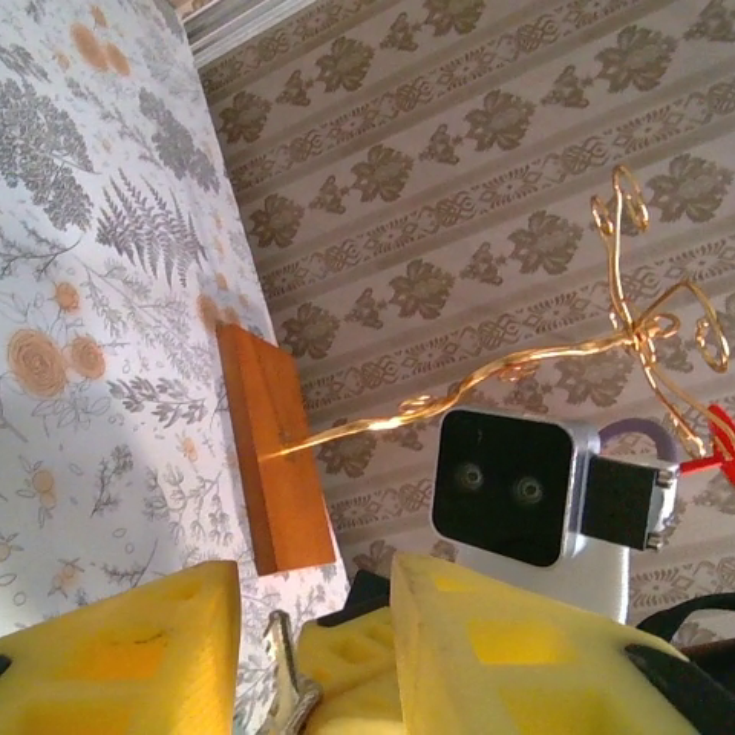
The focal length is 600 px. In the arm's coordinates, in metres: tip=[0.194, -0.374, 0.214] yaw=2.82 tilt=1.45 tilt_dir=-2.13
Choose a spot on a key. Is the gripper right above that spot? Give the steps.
Key: at (288, 674)
Where the gripper would land: left of the image
Offset right in the image ~ 0.030 m
Offset up in the image ~ 0.002 m
Image right, in the arm's axes = (cos(yaw), sin(yaw)) = (cos(2.82), sin(2.82)) = (-0.949, 0.316)
Image up, in the arm's axes = (-sin(yaw), cos(yaw)) = (-0.316, -0.949)
Move = offset right * image right + offset up * image up = 0.030 * (-0.949, 0.316) + 0.002 * (-0.316, -0.949) = (-0.029, 0.008) m
New position = tip + move = (0.194, -0.374) + (-0.029, 0.008) = (0.165, -0.366) m
Length of the move = sqrt((-0.029)**2 + 0.008**2) = 0.030 m
Lined up (within 0.02 m)? 0.030 >= 0.02, so no
